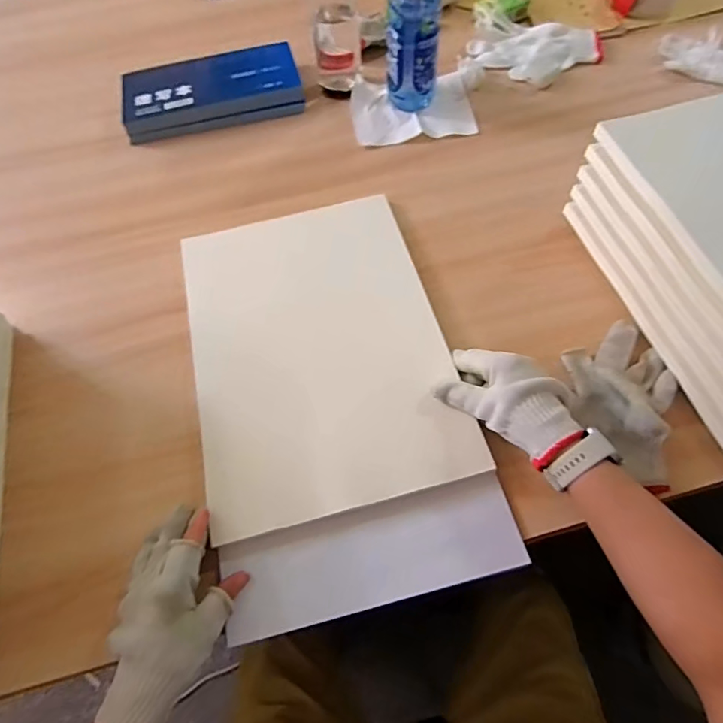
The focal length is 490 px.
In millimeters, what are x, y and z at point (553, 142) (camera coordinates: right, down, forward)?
(256, -292, 652)

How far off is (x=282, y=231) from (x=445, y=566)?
42.3 cm

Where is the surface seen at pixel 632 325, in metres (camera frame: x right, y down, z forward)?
(0.284, -0.037, 0.512)

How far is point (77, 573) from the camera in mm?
438

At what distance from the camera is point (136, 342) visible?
54.3cm

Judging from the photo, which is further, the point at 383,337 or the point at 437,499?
the point at 383,337

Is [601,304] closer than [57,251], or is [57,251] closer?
[601,304]

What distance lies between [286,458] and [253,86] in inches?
21.82

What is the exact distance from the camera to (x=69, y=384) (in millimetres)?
519

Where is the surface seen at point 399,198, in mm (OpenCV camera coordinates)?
(50, -214, 642)

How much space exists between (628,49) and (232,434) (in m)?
0.808

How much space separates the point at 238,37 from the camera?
0.882m

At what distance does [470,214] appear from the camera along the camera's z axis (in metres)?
0.618

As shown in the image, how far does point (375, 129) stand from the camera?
0.699 meters

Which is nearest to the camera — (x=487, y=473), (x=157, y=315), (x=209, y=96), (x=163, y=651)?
(x=163, y=651)

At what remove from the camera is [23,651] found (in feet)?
1.341

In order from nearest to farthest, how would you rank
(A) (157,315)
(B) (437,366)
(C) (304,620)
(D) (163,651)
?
(D) (163,651) < (C) (304,620) < (B) (437,366) < (A) (157,315)

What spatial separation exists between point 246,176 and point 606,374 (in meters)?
0.516

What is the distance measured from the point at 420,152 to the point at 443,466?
45.0 centimetres

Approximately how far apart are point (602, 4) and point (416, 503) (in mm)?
869

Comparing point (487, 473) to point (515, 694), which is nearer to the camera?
point (487, 473)

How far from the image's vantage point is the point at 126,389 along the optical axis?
516 mm

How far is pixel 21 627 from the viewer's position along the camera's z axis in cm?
41.8
